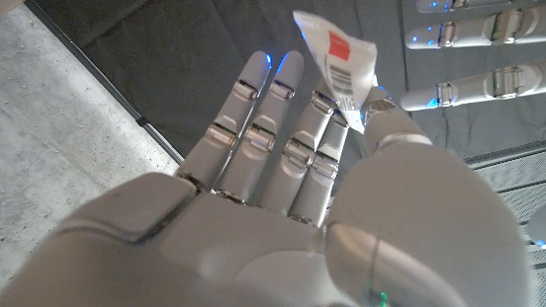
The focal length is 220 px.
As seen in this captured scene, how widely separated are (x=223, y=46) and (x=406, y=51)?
46.1cm

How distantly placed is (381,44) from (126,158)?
0.794 metres

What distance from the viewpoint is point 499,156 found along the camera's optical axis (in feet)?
2.294

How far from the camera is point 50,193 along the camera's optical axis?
0.518 metres

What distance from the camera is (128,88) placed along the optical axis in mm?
662

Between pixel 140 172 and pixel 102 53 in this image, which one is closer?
pixel 102 53

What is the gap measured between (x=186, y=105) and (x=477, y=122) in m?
0.880

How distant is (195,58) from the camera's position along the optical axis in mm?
595

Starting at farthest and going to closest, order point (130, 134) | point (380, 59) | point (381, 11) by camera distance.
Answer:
point (130, 134)
point (380, 59)
point (381, 11)

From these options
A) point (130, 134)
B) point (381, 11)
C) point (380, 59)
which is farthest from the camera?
point (130, 134)

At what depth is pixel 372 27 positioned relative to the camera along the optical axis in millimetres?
515

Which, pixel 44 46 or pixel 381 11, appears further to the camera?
pixel 44 46

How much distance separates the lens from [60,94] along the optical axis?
1.940 ft

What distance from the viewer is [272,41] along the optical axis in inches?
21.81

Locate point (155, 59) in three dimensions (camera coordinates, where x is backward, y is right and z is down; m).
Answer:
(-0.605, -0.311, -0.231)

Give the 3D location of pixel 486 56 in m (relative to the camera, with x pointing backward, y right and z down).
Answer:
(-0.534, 0.534, -0.224)

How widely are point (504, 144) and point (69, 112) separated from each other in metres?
1.281

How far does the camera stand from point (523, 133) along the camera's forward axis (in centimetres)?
65.2

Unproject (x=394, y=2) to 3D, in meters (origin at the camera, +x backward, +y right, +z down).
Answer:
(-0.484, 0.269, -0.310)

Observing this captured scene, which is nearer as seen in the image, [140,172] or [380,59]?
[380,59]

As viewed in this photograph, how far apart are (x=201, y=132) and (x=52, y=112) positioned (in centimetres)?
35.1

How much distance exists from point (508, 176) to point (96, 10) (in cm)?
138.2

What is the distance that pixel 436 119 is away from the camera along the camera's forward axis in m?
0.643
